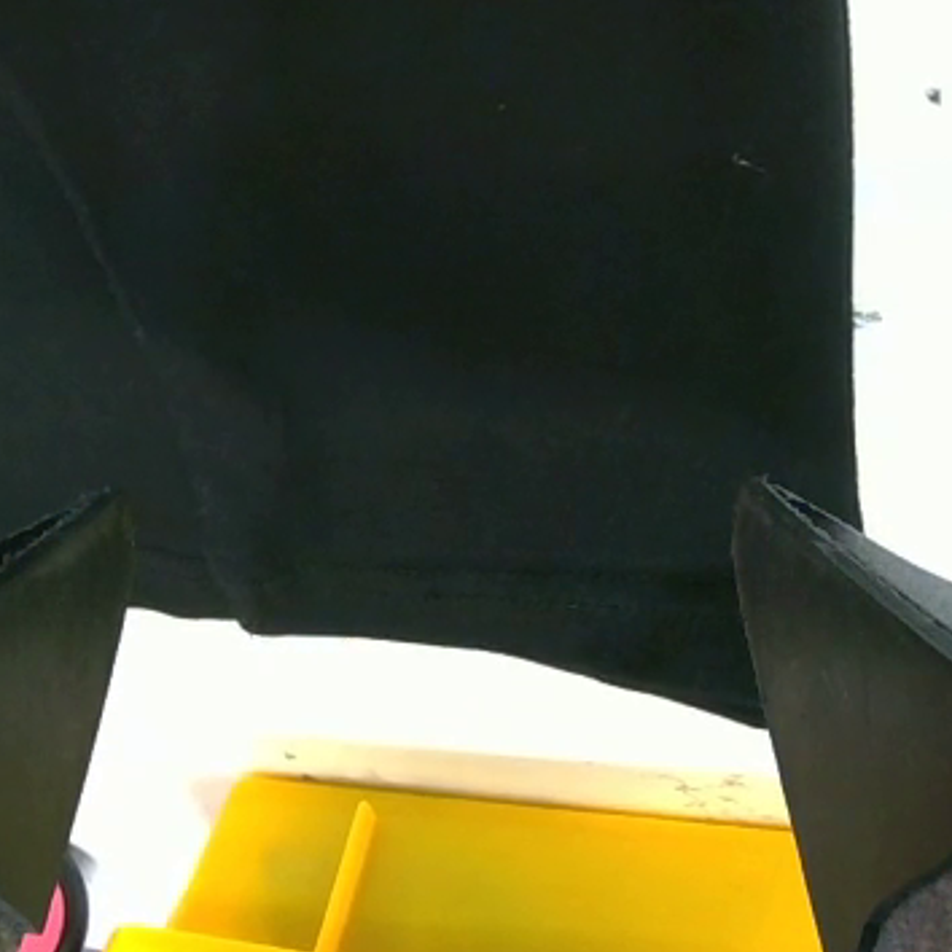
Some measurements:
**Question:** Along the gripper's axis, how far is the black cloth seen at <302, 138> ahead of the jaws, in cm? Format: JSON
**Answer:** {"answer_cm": 4.5}

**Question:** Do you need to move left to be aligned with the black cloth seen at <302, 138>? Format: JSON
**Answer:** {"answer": true}

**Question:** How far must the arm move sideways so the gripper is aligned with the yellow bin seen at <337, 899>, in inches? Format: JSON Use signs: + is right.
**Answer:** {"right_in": -0.9}

